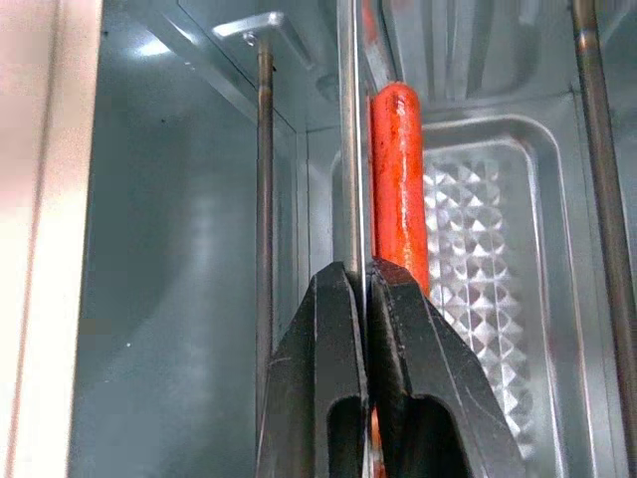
In camera coordinates, point 543,394 has a depth of 222 millimetres.
The sausage tray at 479,249 has a depth from the camera of 236 millimetres.
The camera is separated from point 358,110 by 94 millimetres.
